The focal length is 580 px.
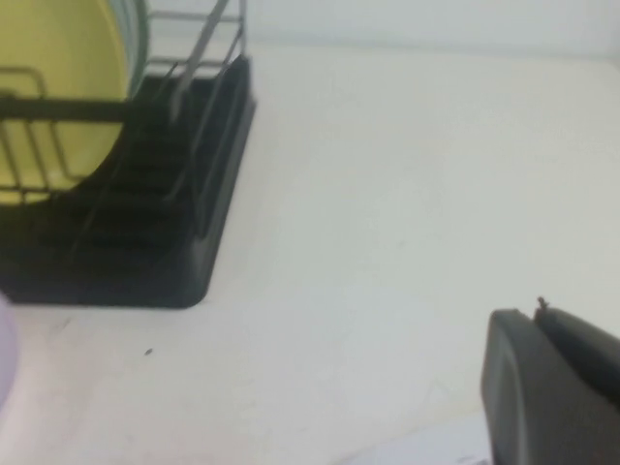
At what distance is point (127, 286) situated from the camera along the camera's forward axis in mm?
360

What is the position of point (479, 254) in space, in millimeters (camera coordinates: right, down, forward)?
(129, 11, 427)

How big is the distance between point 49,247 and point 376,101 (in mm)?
407

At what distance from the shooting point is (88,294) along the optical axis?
0.364 m

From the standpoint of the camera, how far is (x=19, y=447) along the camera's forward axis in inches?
11.41

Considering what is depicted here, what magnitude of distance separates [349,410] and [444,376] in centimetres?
6.1

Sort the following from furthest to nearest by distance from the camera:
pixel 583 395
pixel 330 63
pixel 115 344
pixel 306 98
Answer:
pixel 330 63 → pixel 306 98 → pixel 115 344 → pixel 583 395

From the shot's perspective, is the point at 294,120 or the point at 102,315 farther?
the point at 294,120

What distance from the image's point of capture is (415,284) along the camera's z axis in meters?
0.398

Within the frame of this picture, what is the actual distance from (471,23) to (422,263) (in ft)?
1.629

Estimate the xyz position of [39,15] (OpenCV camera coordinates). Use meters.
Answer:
(-0.170, -0.146, 0.383)

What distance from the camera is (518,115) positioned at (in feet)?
2.060

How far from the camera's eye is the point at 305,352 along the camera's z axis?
0.346 metres

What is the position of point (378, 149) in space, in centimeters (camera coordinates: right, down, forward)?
(7.2, -8.5, 55.5)

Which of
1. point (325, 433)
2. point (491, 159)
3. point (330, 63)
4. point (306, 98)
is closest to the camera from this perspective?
point (325, 433)

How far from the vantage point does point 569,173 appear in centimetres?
52.6

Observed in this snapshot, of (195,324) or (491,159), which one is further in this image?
(491,159)

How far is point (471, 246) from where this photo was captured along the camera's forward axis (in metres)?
0.435

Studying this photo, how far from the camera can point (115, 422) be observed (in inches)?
11.93

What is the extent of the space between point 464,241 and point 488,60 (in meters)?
0.422

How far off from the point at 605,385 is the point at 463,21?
78.0cm

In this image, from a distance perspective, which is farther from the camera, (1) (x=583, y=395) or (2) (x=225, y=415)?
(2) (x=225, y=415)

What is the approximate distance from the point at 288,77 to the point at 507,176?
0.996ft
